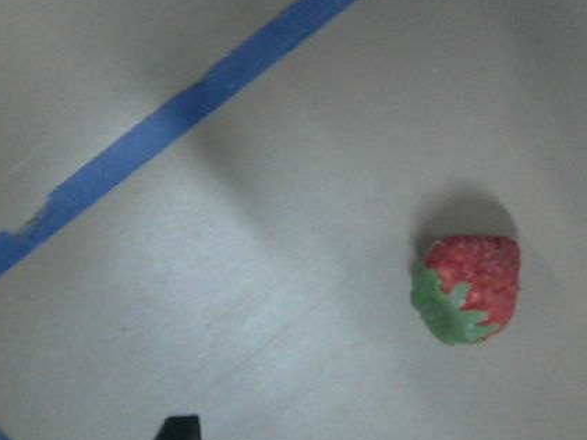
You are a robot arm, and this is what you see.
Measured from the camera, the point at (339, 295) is 8.2 in away.
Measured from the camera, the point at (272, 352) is 8.4 in away.
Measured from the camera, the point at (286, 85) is 7.3 in away.
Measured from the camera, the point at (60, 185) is 7.5 in away.
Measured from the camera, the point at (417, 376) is 8.7 in away.
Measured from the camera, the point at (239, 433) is 8.8 in away.
